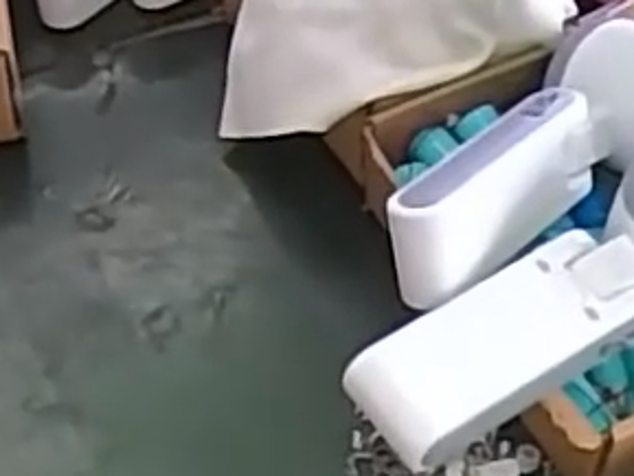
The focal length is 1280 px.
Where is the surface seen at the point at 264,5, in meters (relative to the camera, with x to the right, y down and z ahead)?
(-0.023, -0.100, 0.551)

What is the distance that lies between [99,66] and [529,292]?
25.5 centimetres

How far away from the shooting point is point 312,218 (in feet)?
1.796

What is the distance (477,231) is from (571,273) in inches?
1.42

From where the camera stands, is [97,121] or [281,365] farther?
[97,121]

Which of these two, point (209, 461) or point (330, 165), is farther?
point (330, 165)

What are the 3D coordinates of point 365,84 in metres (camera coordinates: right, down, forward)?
(0.019, -0.061, 0.510)

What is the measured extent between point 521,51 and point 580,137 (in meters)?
0.058

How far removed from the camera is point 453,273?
17.06 inches

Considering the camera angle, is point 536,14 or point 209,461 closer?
point 209,461

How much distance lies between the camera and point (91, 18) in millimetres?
600

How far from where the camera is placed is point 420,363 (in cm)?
41.3

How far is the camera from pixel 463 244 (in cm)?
43.4

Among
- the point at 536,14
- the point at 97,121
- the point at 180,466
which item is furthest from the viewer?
the point at 97,121

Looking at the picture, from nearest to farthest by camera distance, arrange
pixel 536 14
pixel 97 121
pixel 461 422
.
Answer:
pixel 461 422 → pixel 536 14 → pixel 97 121

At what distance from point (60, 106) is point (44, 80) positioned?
0.018 metres

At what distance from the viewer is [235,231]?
1.763ft

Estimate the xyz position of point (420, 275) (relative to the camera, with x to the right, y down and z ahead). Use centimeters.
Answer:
(3.5, 1.3, 43.2)

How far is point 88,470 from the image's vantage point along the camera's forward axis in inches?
17.90

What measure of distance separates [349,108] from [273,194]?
6.2 centimetres

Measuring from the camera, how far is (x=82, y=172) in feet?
1.809

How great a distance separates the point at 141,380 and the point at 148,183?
0.330 ft

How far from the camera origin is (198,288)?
0.514 m
